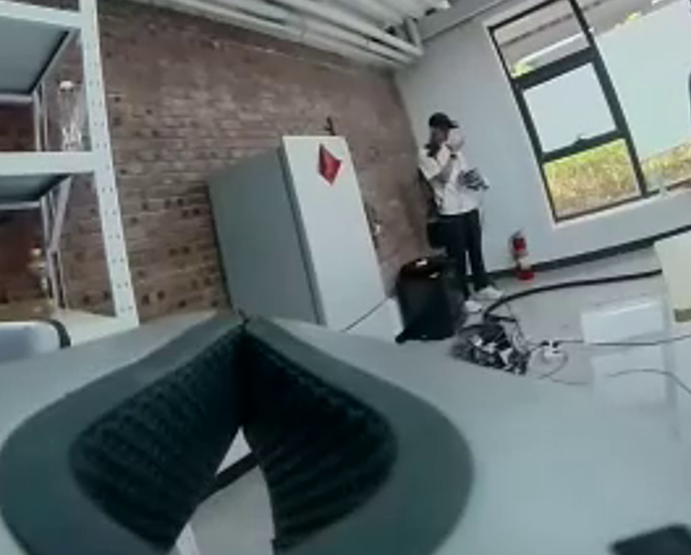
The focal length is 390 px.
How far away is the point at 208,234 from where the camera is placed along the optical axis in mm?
1844

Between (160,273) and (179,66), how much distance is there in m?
1.065

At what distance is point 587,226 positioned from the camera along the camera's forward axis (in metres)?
3.553

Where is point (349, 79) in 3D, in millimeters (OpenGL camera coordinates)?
(86, 1641, -3097)

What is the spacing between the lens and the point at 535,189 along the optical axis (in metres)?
3.687

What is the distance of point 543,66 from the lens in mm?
3395

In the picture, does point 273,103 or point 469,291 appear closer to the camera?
point 273,103

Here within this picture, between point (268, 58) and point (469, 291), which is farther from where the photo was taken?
point (469, 291)

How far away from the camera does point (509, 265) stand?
13.023ft

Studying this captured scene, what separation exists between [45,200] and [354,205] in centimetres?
128.9

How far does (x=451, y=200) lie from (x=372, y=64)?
5.103 feet

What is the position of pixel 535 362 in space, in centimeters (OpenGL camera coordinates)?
(103.8, -50.5, -228.4)

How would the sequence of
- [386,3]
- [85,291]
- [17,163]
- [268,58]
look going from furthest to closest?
[386,3], [268,58], [85,291], [17,163]

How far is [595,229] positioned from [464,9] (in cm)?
239.7

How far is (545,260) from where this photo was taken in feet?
12.491

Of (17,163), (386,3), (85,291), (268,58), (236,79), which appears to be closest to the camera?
(17,163)

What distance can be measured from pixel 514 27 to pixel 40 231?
426.6 cm

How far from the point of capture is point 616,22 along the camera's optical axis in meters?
2.931

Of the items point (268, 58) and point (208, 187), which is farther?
point (268, 58)

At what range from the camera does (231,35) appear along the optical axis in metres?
2.009

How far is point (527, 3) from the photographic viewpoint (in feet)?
10.449

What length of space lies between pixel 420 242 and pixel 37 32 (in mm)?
3423

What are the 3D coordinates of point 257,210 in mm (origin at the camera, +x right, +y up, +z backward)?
(-360, 266, -1620)
